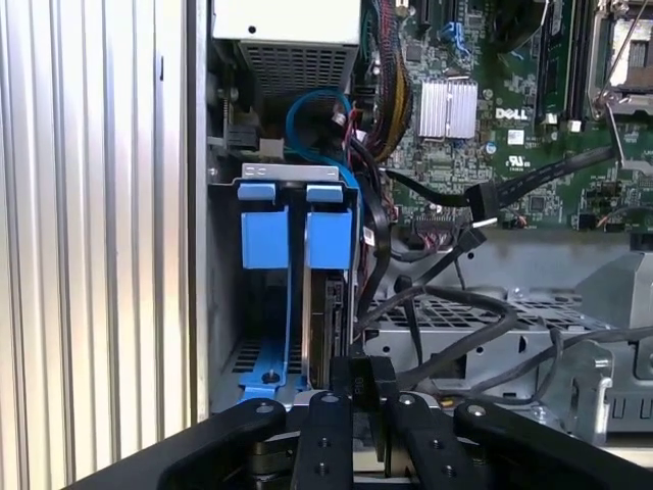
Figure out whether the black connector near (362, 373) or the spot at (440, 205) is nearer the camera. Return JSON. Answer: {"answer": "black connector near (362, 373)"}
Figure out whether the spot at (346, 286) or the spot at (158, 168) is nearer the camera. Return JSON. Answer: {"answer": "spot at (346, 286)"}
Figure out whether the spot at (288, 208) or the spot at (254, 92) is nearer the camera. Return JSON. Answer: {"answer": "spot at (288, 208)"}
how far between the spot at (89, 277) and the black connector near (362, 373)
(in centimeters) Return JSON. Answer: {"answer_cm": 28}
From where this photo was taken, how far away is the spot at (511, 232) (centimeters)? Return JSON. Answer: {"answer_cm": 34}
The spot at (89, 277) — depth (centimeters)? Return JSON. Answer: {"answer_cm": 33}
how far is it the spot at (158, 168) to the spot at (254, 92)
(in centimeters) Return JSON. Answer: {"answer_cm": 15}
